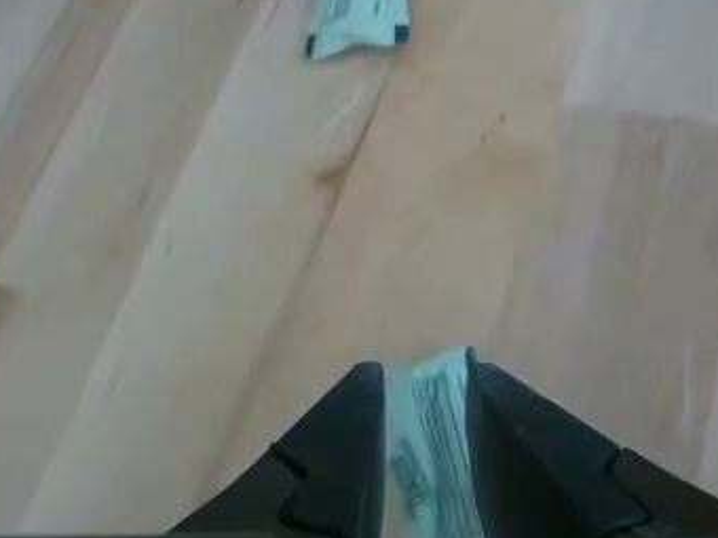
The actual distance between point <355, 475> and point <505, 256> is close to 0.09 metres.
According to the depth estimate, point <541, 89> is 0.16 metres from the camera.
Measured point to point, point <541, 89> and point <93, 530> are 0.14 metres apart.
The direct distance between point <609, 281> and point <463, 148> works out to 0.05 metres.
